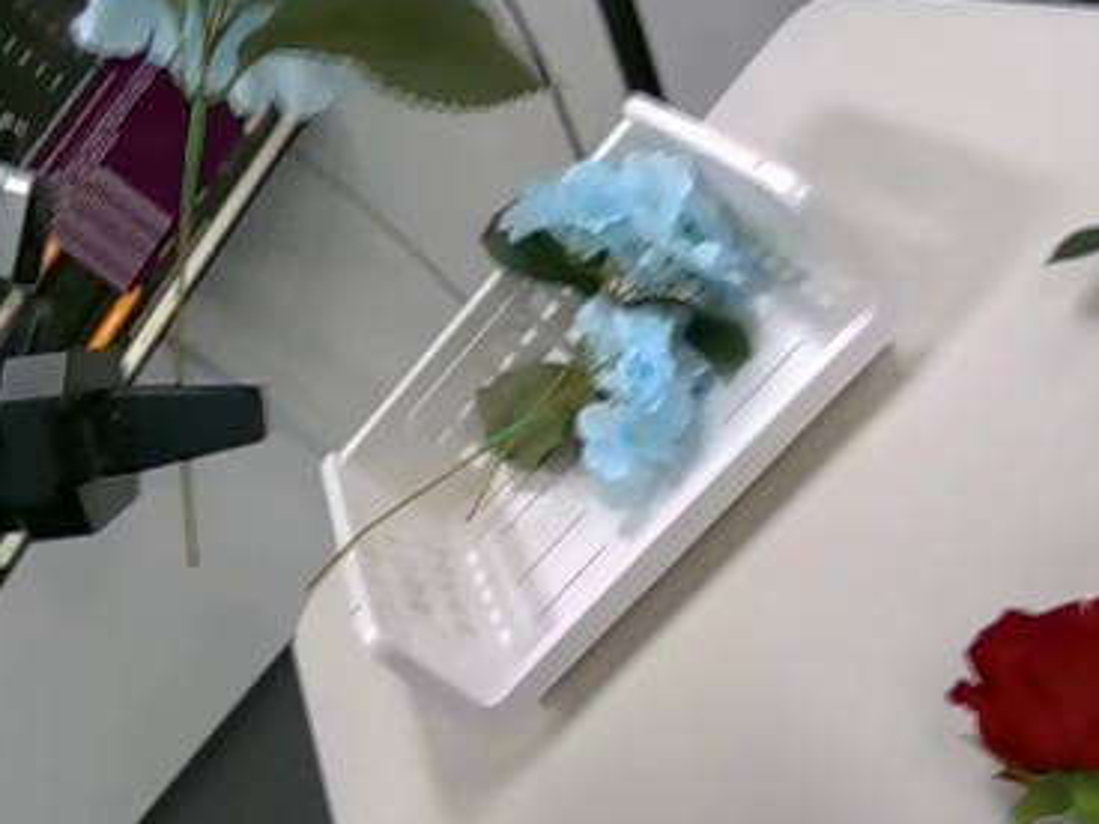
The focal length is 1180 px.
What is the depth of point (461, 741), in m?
0.794
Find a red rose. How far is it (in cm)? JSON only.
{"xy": [1067, 691], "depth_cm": 41.3}
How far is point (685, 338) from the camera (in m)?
0.782
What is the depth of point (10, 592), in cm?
259.2
